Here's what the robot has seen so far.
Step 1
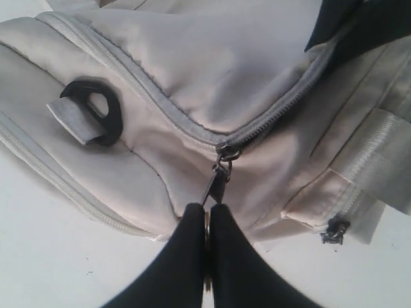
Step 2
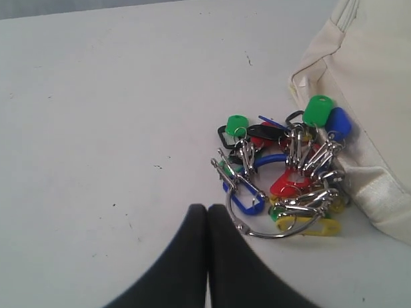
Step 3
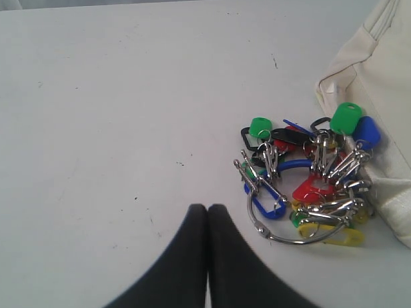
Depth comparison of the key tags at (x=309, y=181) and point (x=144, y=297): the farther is the key tags at (x=309, y=181).
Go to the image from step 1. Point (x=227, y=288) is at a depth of 2.8in.
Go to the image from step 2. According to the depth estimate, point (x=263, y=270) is 3.1in from the camera.
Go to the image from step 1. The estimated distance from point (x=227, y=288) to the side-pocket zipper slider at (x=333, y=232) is 3.8in.
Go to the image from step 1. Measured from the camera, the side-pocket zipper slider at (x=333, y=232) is 5.9in away.
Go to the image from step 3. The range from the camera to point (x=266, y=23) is 21.9in.
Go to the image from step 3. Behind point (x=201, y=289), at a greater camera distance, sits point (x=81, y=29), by 19.7in.
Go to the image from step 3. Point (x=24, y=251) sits 10.3in from the camera.
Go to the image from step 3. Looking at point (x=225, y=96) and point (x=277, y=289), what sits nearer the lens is point (x=277, y=289).
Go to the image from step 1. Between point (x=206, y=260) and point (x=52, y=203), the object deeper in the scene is point (x=52, y=203).
